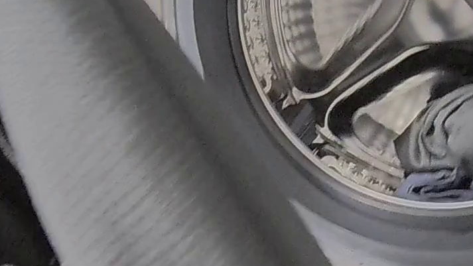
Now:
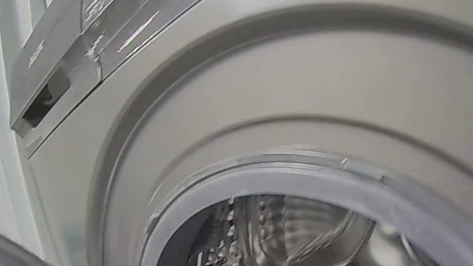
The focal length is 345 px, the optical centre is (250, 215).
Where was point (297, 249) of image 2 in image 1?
[330, 44]
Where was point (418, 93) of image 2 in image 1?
out of view
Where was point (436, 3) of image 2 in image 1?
out of view
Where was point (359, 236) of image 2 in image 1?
[402, 1]
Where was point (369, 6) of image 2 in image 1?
out of view
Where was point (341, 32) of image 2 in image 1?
out of view
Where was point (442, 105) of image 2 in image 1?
out of view
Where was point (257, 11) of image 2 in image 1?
out of view
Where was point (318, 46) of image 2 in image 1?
out of view
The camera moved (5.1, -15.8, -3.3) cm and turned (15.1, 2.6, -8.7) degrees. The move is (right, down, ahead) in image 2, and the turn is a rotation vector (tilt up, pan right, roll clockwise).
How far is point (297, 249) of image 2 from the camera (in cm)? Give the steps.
In image 1: (330, 44)
Lens distortion: too large to triangulate
Depth by eye ≈ 54.1 cm
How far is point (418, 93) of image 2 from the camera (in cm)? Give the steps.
In image 1: out of view, so can't triangulate
Depth by eye ≈ 13.3 cm
